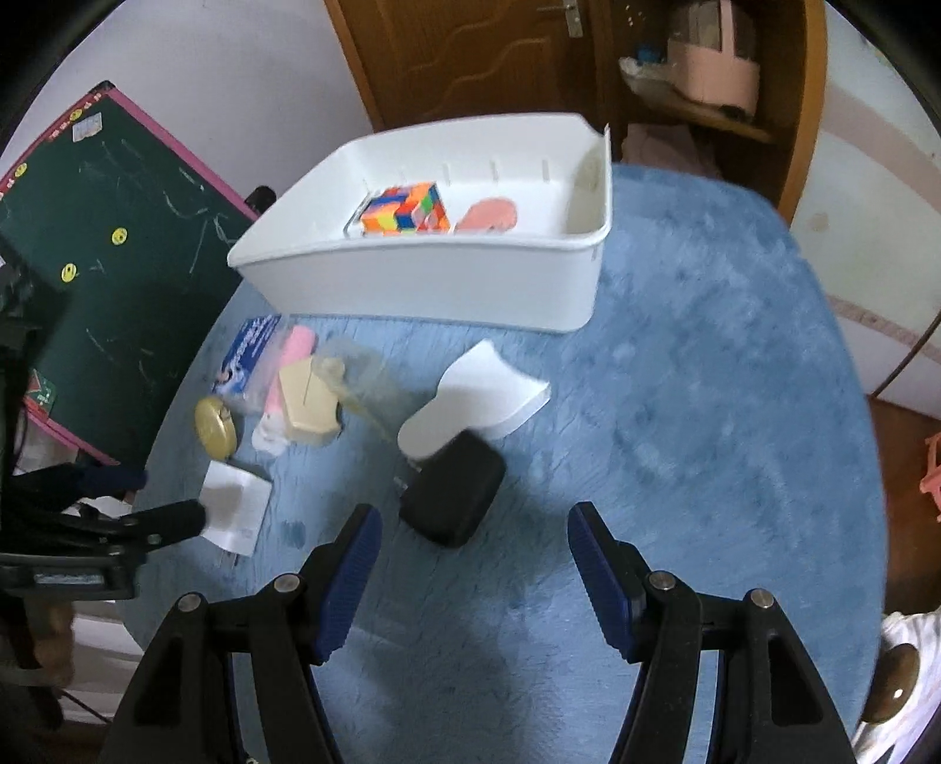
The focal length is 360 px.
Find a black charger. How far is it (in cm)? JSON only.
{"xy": [453, 497], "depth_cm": 16.9}
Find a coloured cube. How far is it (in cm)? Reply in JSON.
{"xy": [406, 209], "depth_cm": 25.2}
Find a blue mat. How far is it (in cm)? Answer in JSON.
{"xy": [706, 382], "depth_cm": 19.3}
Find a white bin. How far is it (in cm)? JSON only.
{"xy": [424, 277], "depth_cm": 20.9}
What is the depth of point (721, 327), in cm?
20.8
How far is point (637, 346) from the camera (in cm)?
21.4
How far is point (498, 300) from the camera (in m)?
0.21
